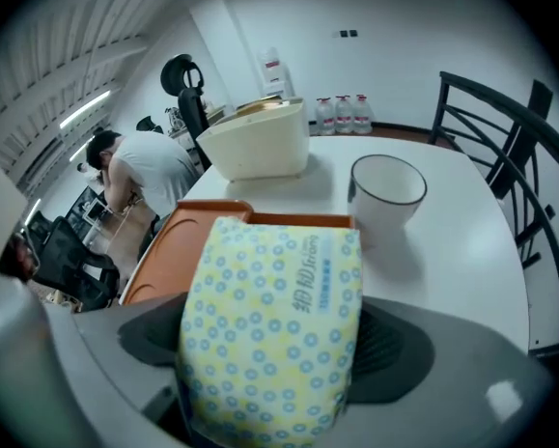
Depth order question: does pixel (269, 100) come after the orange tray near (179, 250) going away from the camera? Yes.
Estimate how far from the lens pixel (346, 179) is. About 26.5cm.
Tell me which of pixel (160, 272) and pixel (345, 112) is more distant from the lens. Pixel (345, 112).
